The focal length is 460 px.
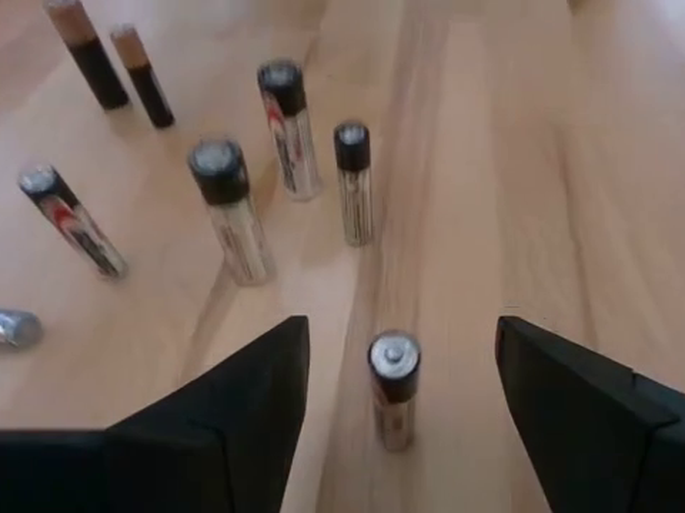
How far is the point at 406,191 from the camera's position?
0.575 feet

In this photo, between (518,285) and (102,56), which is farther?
(102,56)

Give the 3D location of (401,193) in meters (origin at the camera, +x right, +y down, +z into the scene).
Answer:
(0.023, -0.024, 0.175)

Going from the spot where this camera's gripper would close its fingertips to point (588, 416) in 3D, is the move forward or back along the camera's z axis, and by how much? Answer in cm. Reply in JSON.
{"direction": "back", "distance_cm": 4.0}

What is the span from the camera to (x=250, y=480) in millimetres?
68

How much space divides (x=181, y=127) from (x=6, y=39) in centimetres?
16.9

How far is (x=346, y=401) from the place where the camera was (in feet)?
0.414

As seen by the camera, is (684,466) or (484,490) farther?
(484,490)

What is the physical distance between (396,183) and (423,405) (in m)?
0.088

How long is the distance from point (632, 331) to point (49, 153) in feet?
0.788

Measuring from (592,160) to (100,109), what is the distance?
226 millimetres

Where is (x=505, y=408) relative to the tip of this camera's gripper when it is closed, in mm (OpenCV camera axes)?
(28, 20, 12)

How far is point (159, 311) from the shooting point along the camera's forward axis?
151mm

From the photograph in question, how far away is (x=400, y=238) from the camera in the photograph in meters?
0.161

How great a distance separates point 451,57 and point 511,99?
45 mm

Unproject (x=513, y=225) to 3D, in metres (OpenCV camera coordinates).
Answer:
(0.060, -0.011, 0.160)

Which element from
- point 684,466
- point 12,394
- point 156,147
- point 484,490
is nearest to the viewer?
point 684,466

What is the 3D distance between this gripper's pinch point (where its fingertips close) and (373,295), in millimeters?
40

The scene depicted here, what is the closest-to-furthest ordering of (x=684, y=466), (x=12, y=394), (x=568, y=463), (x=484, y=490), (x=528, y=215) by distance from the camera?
(x=684, y=466), (x=568, y=463), (x=484, y=490), (x=12, y=394), (x=528, y=215)

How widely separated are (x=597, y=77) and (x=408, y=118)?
9.4 cm

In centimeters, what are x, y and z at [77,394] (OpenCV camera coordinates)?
(-7.6, 4.0, 13.6)

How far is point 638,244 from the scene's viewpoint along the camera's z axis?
15.0cm

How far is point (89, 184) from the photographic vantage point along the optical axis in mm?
195

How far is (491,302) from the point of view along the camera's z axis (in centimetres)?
14.1

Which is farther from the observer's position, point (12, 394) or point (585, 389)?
point (12, 394)

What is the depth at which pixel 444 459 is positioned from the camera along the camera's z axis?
11.4 centimetres

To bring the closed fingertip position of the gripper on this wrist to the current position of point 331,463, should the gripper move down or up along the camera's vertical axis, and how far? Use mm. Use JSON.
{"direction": "down", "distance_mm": 32}
